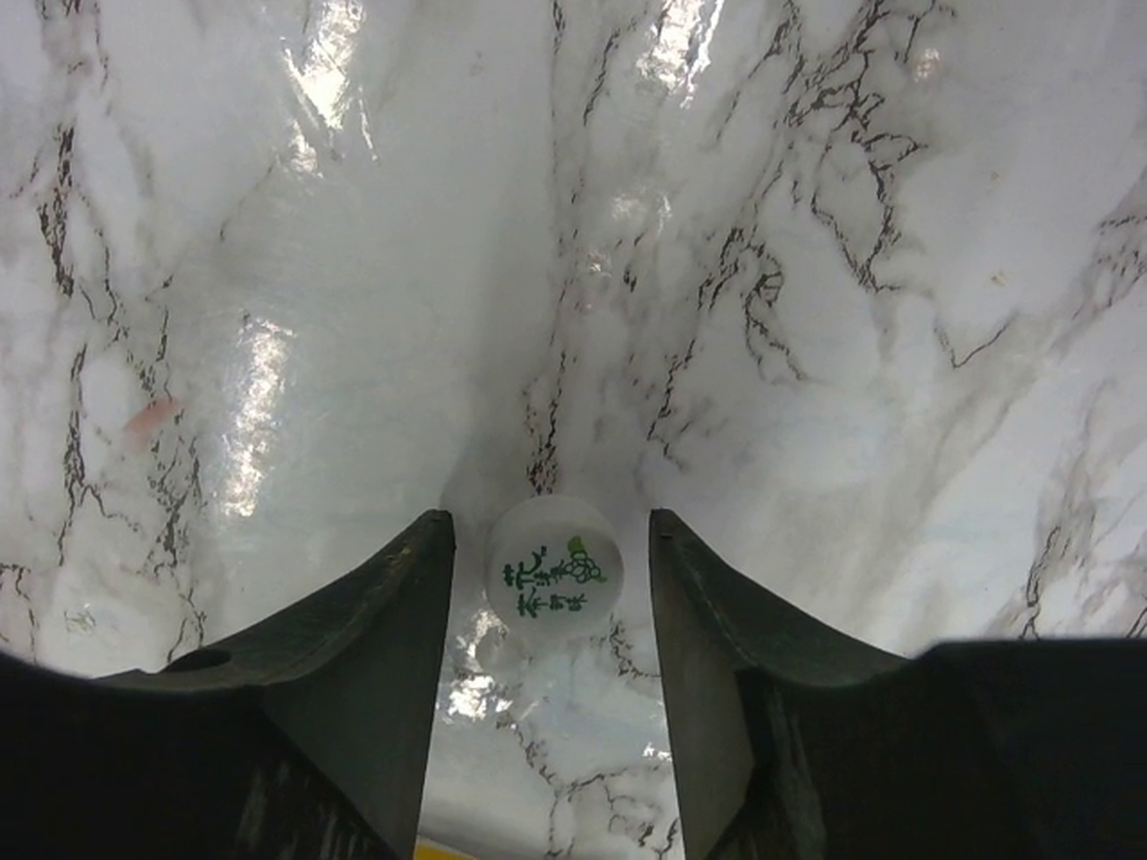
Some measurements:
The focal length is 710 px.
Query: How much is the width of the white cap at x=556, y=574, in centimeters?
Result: 2.8cm
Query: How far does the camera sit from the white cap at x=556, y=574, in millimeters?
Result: 144mm
